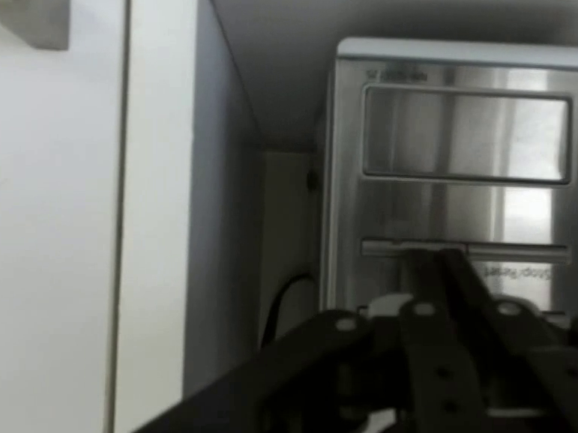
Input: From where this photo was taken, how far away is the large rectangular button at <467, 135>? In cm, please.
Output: 17.1 cm.
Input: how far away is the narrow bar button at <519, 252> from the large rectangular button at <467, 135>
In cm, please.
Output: 4.1 cm.
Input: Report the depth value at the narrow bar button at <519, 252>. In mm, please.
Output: 170 mm.
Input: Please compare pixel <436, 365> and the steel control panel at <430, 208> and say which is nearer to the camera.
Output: Pixel <436, 365>.
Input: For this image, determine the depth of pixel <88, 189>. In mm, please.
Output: 164 mm.
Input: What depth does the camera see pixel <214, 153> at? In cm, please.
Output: 20.8 cm.
